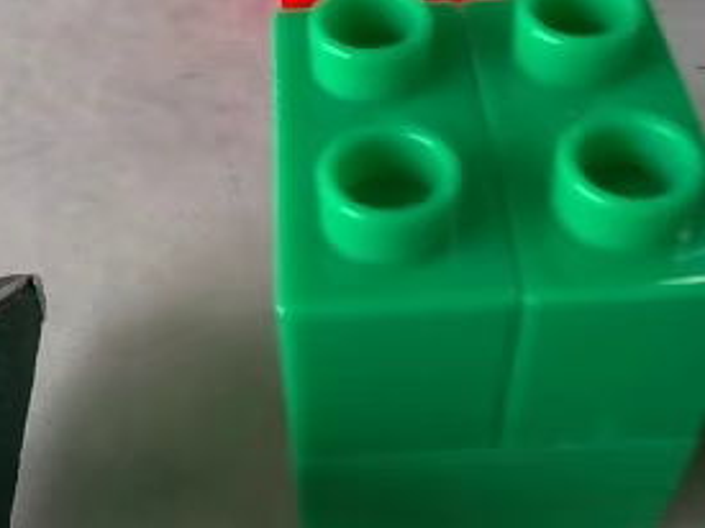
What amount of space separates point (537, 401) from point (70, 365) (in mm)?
52

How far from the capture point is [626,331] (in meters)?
0.071

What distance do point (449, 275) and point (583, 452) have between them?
22 mm

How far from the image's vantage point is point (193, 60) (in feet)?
0.447

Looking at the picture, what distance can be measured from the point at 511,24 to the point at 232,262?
44 mm

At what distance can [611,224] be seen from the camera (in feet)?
0.227

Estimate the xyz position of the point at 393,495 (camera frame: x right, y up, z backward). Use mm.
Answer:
(3, -19, -84)

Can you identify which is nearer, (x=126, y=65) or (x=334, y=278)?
(x=334, y=278)

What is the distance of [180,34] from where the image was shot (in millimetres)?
140

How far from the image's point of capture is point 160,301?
0.360 feet

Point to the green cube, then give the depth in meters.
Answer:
(503, 267), 0.070 meters

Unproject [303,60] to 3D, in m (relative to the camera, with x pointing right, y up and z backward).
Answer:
(-0.004, 0.017, -0.084)

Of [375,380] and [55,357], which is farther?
[55,357]

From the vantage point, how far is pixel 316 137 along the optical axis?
7.8 cm

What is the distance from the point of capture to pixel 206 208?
0.118m

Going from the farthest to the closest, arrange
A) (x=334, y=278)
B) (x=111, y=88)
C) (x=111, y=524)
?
(x=111, y=88), (x=111, y=524), (x=334, y=278)

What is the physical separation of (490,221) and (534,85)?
0.015 m

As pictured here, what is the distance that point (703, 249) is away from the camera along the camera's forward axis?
0.231ft
